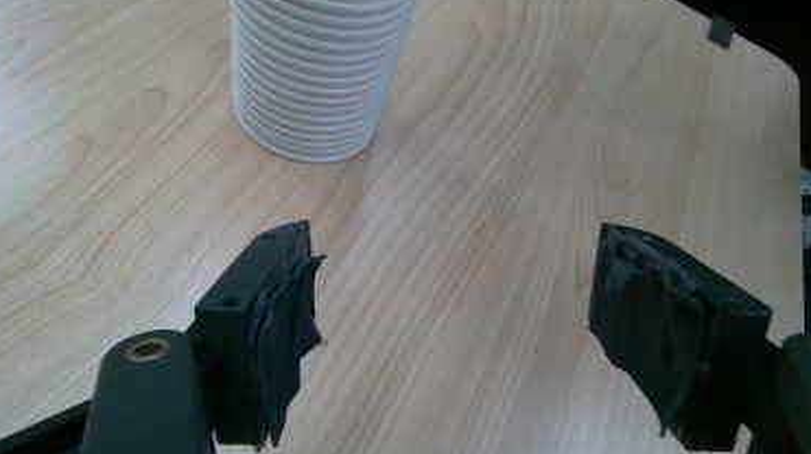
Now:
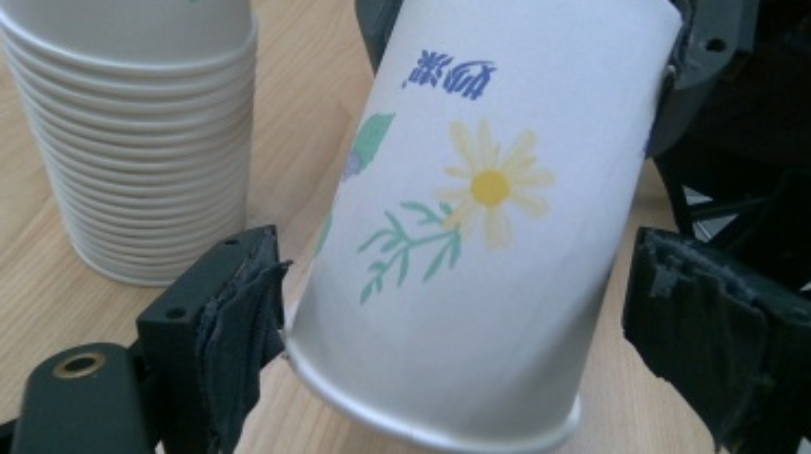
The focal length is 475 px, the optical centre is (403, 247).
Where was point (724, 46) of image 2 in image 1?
moved
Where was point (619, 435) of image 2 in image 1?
hidden
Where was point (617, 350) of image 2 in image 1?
hidden
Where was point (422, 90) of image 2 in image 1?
moved
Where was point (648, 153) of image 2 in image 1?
moved
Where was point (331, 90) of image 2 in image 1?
[466, 8]
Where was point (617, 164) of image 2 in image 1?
moved
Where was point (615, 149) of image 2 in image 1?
moved
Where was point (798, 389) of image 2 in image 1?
on the gripper
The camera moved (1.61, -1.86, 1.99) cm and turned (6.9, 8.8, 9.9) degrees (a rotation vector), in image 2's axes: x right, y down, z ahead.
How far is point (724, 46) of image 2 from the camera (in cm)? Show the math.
In image 1: it moved, so can't triangulate
Depth by eye ≈ 9.2 cm
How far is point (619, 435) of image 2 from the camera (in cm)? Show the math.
In image 1: hidden, so can't triangulate
Depth by eye ≈ 21.3 cm
